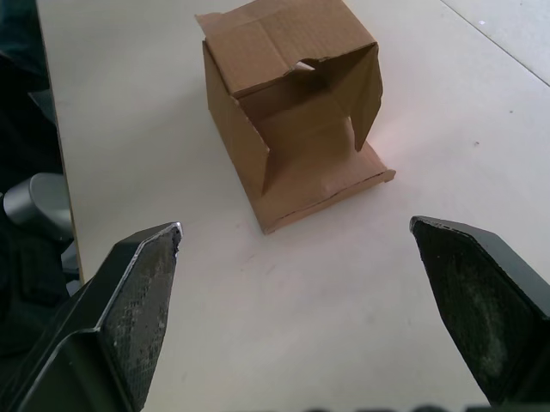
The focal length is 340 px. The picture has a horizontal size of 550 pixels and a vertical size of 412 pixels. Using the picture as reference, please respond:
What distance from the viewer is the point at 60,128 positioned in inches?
10.24

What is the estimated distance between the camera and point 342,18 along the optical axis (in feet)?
0.68

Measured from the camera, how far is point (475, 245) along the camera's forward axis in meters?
0.07

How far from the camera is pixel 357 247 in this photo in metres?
0.21

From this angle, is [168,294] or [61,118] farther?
[61,118]

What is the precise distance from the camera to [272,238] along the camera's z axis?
0.22 meters

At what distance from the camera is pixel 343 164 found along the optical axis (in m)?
0.23

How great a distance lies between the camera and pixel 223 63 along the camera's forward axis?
7.83 inches

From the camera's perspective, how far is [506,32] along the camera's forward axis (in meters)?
0.30

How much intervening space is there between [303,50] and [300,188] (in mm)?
86

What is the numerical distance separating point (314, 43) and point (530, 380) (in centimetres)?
19.2

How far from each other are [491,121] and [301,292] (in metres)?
0.19

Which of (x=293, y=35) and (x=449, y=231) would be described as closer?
(x=449, y=231)

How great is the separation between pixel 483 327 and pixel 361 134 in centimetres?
17.5

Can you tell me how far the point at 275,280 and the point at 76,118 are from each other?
0.20 meters

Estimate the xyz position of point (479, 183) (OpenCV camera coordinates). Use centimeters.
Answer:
(13.6, -1.5, 22.5)

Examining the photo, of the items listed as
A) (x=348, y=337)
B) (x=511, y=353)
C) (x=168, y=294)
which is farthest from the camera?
(x=348, y=337)

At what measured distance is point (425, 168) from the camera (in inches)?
9.32

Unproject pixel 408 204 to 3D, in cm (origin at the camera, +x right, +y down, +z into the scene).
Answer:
(8.9, 0.0, 22.5)

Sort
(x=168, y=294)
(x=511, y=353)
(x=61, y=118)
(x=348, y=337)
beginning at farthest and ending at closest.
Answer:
(x=61, y=118)
(x=348, y=337)
(x=168, y=294)
(x=511, y=353)

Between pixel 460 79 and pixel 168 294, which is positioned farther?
pixel 460 79

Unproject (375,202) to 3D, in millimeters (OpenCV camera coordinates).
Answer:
(67, -1, 227)

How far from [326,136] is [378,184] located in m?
0.05
